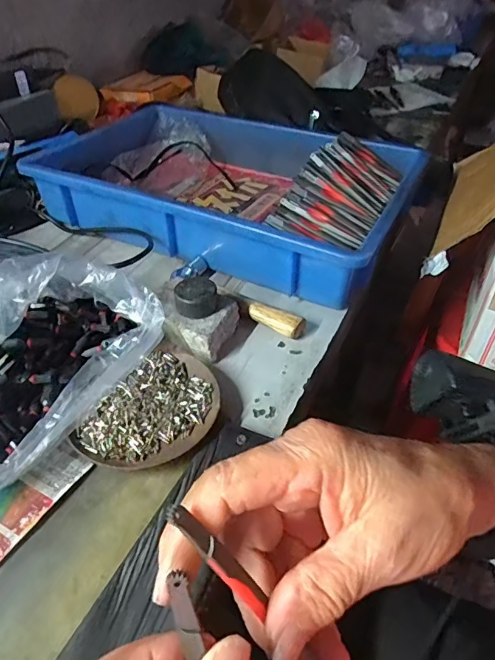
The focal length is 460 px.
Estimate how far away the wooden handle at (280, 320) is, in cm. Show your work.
Edges: (247, 309), (303, 330)
Physical span ≈ 5.6 cm
Span in the image = sqrt((303 - 247)^2 + (330 - 309)^2) = 60 px
Depth = focal length * physical span / span in the image = 460 * 5.6 / 60 = 42.9 cm
